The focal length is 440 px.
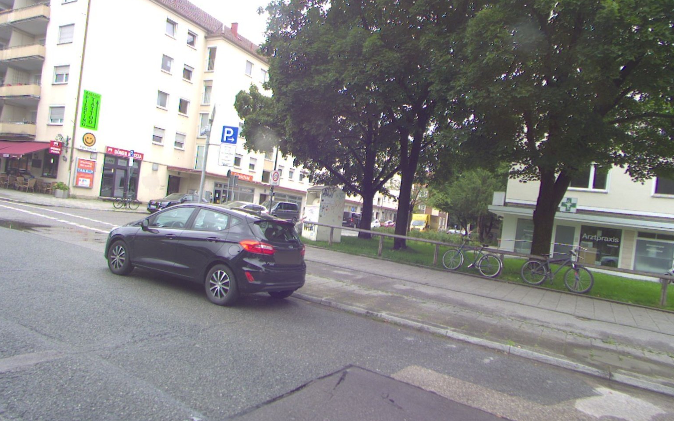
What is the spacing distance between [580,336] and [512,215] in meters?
20.0

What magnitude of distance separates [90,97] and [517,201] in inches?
1114

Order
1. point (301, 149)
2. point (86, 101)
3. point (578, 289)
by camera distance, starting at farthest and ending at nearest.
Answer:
point (86, 101) > point (301, 149) > point (578, 289)

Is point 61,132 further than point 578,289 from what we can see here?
Yes

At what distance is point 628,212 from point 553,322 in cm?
1948

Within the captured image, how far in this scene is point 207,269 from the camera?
6.69m

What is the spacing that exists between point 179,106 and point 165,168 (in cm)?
500

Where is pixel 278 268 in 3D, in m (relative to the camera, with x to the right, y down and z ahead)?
(-0.91, 0.87, 6.70)

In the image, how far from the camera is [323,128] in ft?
53.5

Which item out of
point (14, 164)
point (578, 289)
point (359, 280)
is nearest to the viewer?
point (359, 280)

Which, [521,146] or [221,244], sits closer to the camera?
[221,244]

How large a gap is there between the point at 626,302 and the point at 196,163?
1301 inches

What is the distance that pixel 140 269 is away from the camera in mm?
8410

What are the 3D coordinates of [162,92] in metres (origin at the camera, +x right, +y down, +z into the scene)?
(-13.64, -8.84, 33.90)

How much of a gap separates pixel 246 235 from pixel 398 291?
419cm

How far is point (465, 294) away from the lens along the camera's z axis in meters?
9.82

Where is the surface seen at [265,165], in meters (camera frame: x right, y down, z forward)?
(-7.12, -4.30, 43.15)

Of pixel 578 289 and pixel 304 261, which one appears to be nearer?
pixel 304 261

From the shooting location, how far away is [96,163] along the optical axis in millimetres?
29759

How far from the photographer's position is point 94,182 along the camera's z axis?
29.8 meters

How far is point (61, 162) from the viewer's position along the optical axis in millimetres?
29258

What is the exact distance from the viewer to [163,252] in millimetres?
7171

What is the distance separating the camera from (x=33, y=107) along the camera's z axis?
33790mm
